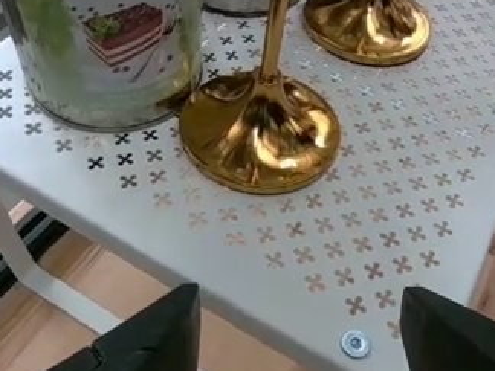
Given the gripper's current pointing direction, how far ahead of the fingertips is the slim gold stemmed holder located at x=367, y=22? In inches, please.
Approx. 7 in.

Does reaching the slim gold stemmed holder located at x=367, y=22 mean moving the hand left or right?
Right.

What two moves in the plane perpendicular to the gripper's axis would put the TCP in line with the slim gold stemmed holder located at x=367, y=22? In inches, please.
Right 2 in, then up 3 in.

